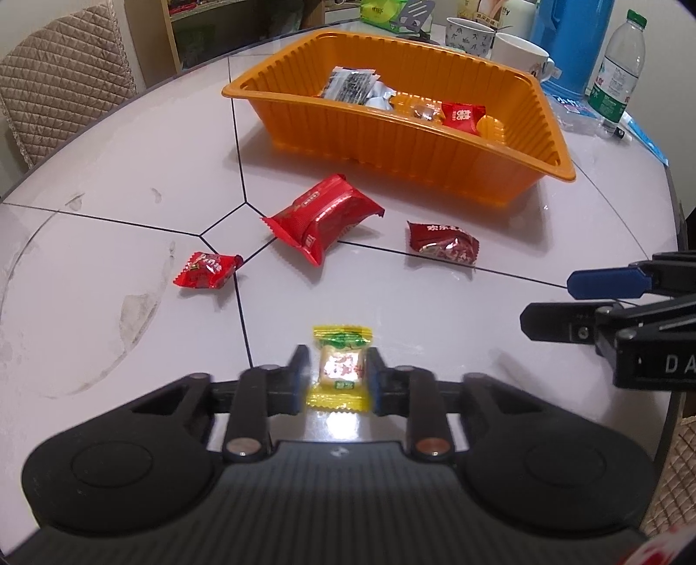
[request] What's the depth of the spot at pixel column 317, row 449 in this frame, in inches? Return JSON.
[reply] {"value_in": 2.4}
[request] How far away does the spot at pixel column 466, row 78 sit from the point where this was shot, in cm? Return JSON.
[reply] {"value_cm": 30.4}
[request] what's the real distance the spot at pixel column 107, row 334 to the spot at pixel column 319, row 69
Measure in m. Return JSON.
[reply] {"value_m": 0.349}
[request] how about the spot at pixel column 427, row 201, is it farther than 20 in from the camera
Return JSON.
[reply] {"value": false}
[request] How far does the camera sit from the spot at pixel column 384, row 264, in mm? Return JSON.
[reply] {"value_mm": 211}
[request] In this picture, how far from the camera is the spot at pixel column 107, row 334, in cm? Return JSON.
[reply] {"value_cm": 17.7}
